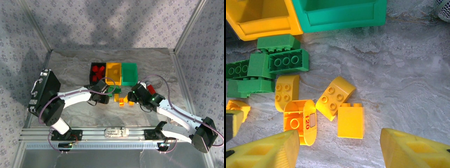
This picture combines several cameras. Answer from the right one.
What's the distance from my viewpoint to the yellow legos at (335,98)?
Looks like 7.6 in.
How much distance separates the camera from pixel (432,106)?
Depth: 7.0 in.
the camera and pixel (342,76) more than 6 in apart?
yes
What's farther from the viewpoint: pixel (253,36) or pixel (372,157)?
Pixel (253,36), I'd say.
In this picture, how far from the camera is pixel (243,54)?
It's roughly 10.9 in from the lens.
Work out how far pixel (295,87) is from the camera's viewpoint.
8.8 in from the camera.
